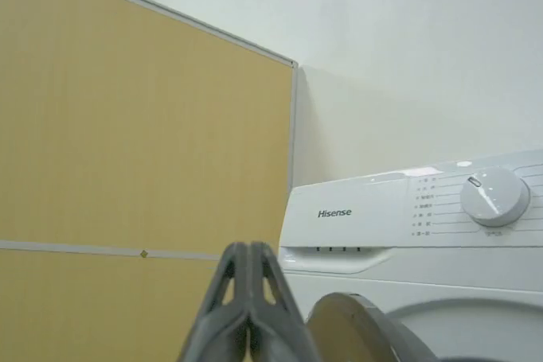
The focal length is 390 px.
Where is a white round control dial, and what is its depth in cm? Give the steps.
Position in the image: (495, 196)
Opposite edges: (468, 176), (520, 217)
Size in the image = √((520 − 468)² + (217 − 176)²) = 66 px
Real size ≈ 6.0 cm
Distance from the camera = focal length × real size ÷ size in the image = 390 × 6.0 ÷ 66 = 35.5 cm
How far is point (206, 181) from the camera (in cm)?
90.1
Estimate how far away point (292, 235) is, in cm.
57.6
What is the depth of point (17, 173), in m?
0.70
